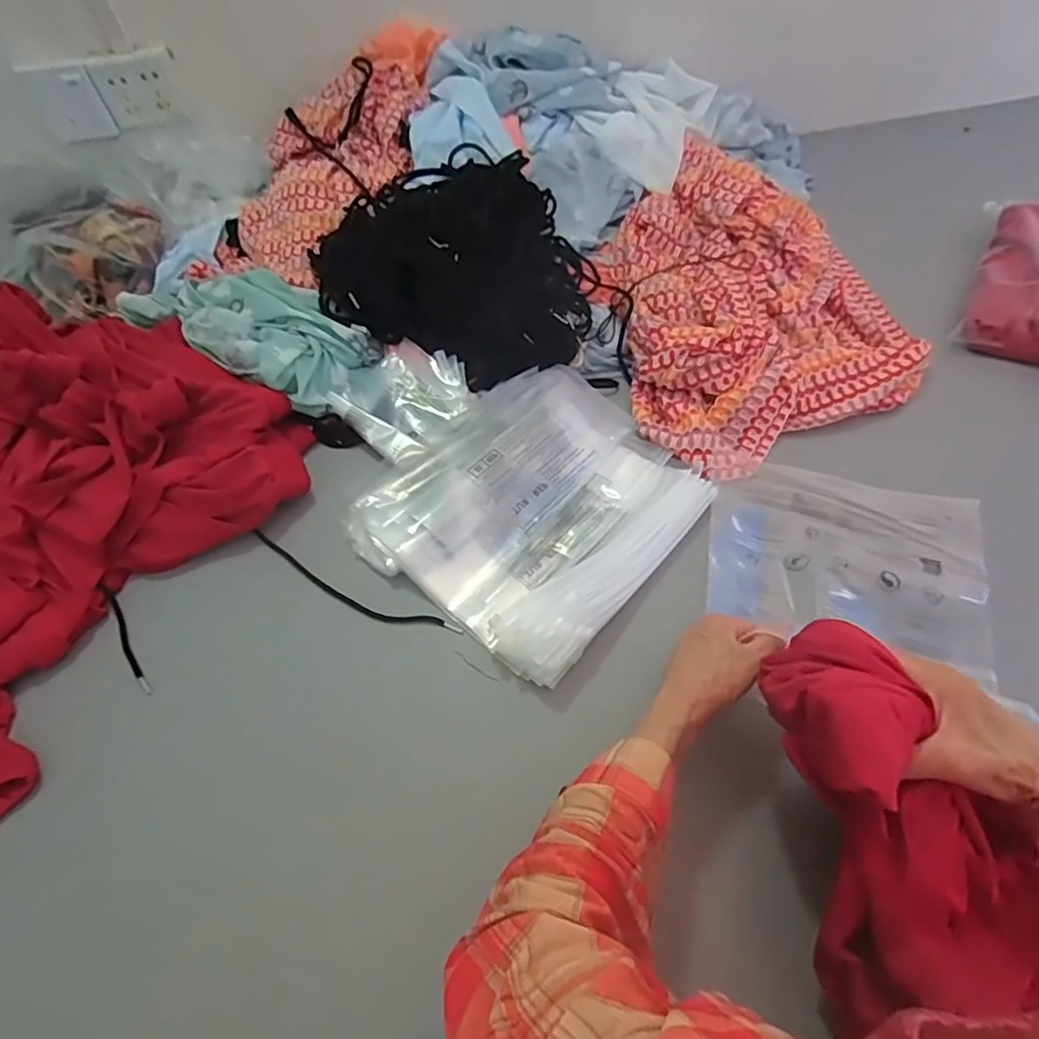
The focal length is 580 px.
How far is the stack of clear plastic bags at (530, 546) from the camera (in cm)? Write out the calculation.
Edge pixels: (620, 410), (447, 617)
Real size ~ 27.9 cm
Apparent size = sqrt((620 - 447)**2 + (617 - 410)**2) = 270 px
Distance from the camera = focal length * real size / apparent size = 580 * 27.9 / 270 = 59.9 cm
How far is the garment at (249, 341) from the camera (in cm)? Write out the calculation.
Edge pixels: (157, 291), (372, 405)
Real size ~ 30.6 cm
Apparent size = sqrt((372 - 157)**2 + (405 - 291)**2) = 243 px
Distance from the camera = focal length * real size / apparent size = 580 * 30.6 / 243 = 73.0 cm
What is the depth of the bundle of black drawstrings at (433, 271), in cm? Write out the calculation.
Edge pixels: (309, 263), (586, 263)
Real size ~ 35.0 cm
Apparent size = 586 - 309 = 277 px
Distance from the camera = focal length * real size / apparent size = 580 * 35.0 / 277 = 73.3 cm
